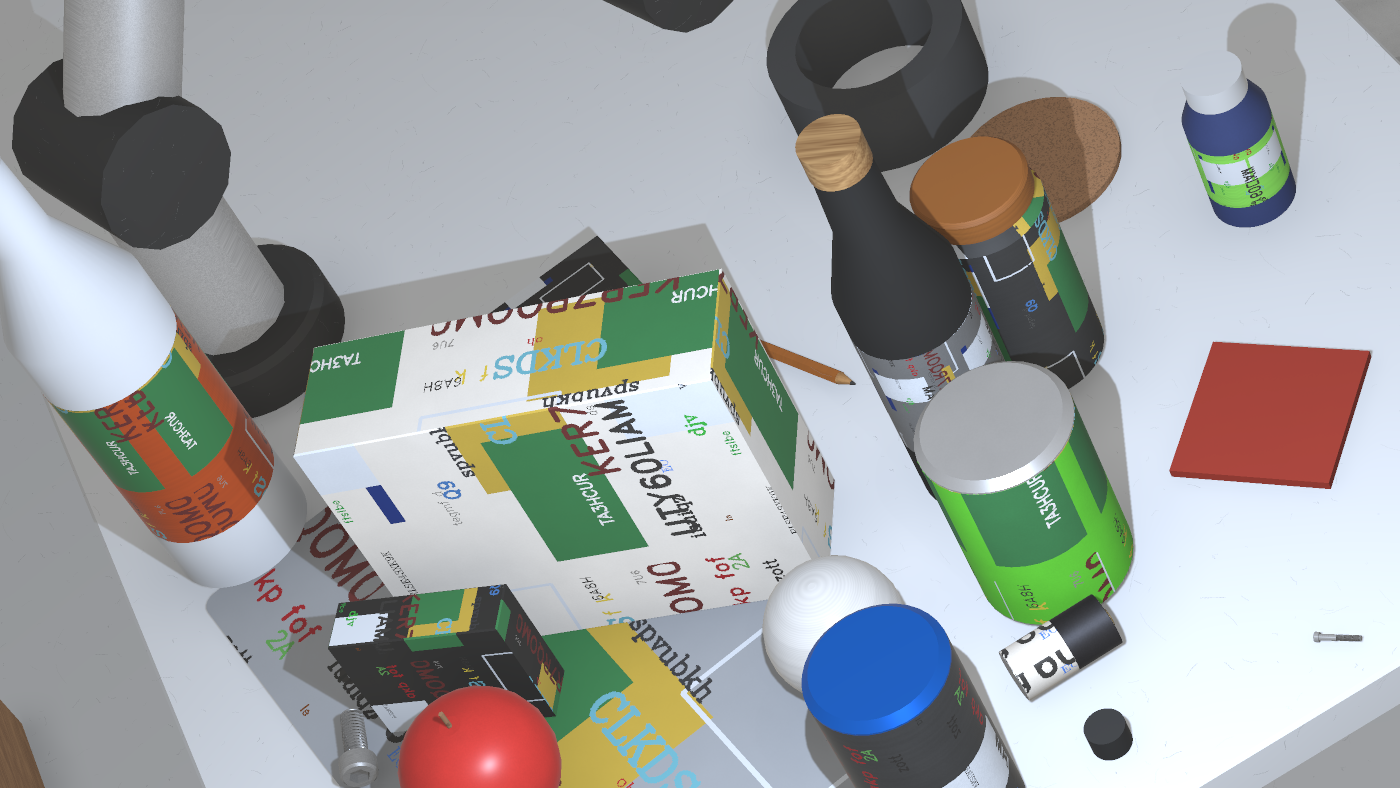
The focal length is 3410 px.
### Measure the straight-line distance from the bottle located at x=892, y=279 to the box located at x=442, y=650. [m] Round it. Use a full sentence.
The 3D distance between the bottle located at x=892, y=279 and the box located at x=442, y=650 comes to 0.3 m.

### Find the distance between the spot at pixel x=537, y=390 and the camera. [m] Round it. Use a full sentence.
The range from the camera to the spot at pixel x=537, y=390 is 1.5 m.

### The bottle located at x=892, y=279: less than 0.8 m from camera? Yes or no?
no

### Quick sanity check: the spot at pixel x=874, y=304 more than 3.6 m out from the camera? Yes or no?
no

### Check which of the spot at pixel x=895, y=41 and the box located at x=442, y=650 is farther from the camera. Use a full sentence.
Of the spot at pixel x=895, y=41 and the box located at x=442, y=650, the one with the larger depth is the spot at pixel x=895, y=41.

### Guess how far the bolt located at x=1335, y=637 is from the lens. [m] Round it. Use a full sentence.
From where the picture was taken, the bolt located at x=1335, y=637 is about 1.5 m away.

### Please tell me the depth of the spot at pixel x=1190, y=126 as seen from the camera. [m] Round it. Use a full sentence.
In this image, the depth of the spot at pixel x=1190, y=126 is roughly 1.6 m.

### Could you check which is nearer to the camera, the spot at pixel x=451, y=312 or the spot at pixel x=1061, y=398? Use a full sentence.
Checking the spot at pixel x=451, y=312 against the spot at pixel x=1061, y=398, the one with less depth is the spot at pixel x=1061, y=398.

